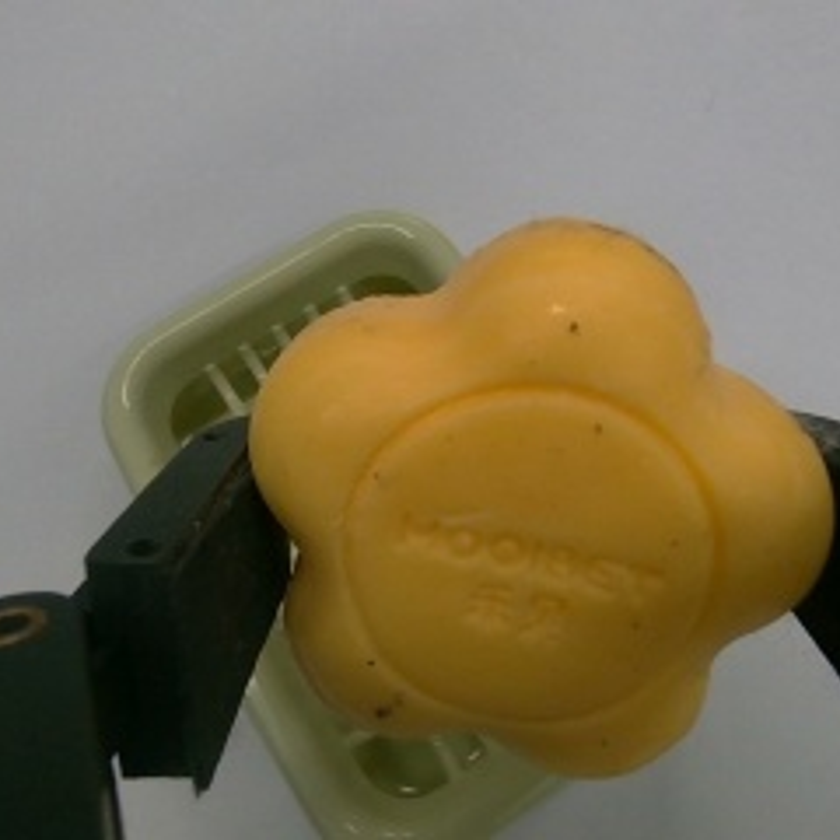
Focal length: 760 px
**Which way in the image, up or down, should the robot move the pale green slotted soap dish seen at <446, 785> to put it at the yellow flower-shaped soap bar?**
up

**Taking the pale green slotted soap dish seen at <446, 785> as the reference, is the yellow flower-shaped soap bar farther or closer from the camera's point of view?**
closer

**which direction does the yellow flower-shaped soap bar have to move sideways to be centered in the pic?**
left

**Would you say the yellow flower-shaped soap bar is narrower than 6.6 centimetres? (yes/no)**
yes

